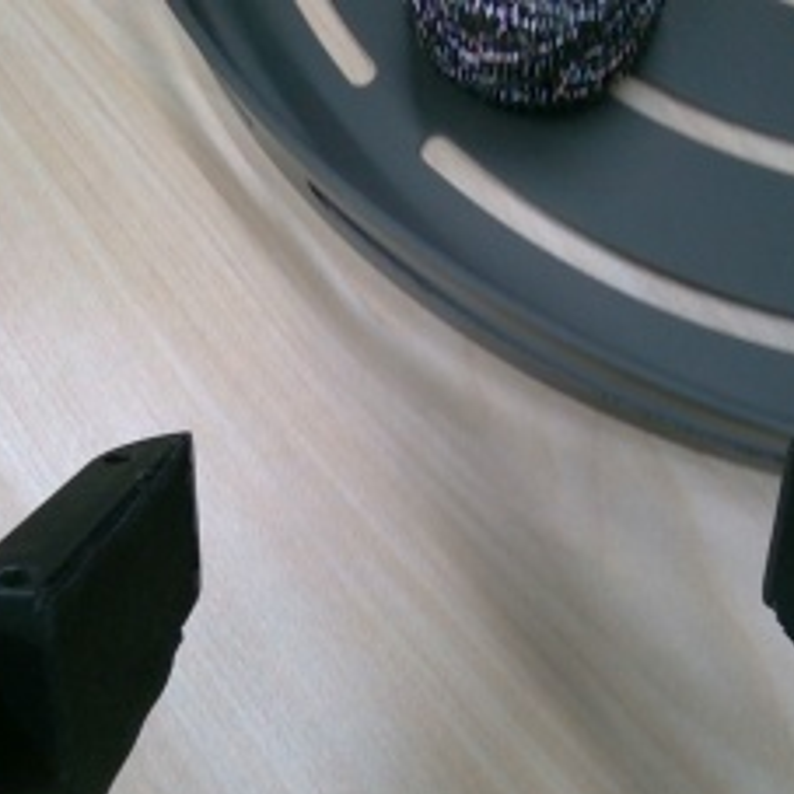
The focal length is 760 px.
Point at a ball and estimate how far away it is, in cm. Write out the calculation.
Position in the image: (536, 43)
Opposite edges: (428, 54), (638, 54)
Size in the image = 638 - 428 = 210 px
Actual size ≈ 4.6 cm
Distance = focal length * actual size / size in the image = 760 * 4.6 / 210 = 16.6 cm
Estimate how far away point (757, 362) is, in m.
0.167
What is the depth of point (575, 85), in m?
0.167
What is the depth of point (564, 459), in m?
0.169
